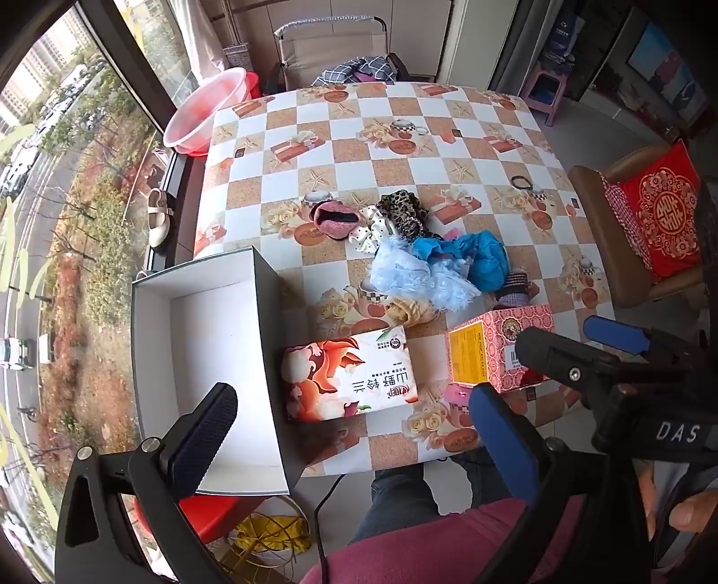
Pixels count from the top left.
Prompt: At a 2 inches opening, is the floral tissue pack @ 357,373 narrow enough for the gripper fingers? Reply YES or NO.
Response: NO

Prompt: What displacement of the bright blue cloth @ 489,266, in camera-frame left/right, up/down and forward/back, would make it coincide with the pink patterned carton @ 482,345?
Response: Left 2.0 inches / down 3.6 inches / back 3.0 inches

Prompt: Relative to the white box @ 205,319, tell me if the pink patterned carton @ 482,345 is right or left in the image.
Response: Right

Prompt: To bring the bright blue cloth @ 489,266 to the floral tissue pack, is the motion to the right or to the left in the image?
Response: Left

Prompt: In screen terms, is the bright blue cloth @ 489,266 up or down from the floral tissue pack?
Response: Up

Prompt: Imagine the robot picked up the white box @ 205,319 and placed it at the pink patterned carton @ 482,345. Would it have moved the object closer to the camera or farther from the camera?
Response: Closer

